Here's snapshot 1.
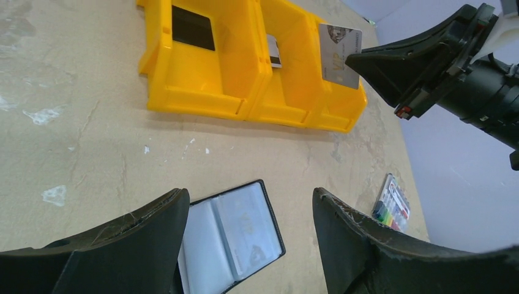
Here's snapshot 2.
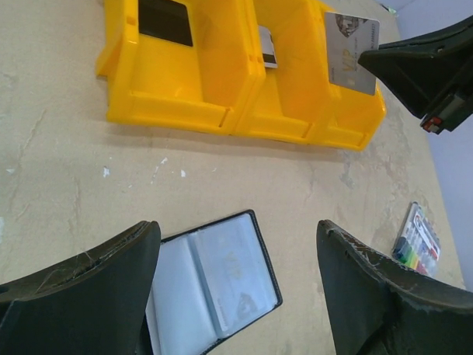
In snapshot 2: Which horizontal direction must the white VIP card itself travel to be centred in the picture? Left
